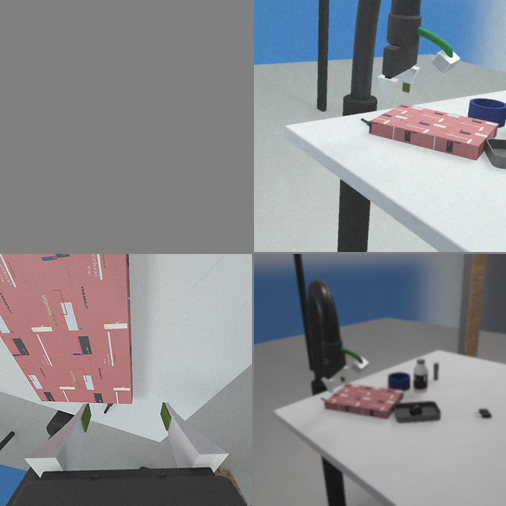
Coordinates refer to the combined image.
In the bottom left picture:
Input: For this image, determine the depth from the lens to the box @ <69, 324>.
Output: about 5.3 inches
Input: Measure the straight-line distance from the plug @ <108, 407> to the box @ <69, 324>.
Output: about 6.4 inches
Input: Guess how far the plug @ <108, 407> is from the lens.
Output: about 9.5 inches
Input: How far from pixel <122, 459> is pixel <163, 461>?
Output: about 29.2 inches
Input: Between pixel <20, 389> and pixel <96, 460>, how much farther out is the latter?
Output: about 82.4 inches
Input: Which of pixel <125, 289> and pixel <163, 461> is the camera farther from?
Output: pixel <163, 461>
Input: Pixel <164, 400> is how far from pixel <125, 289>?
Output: about 7.2 inches
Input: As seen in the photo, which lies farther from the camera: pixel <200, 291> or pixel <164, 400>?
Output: pixel <164, 400>
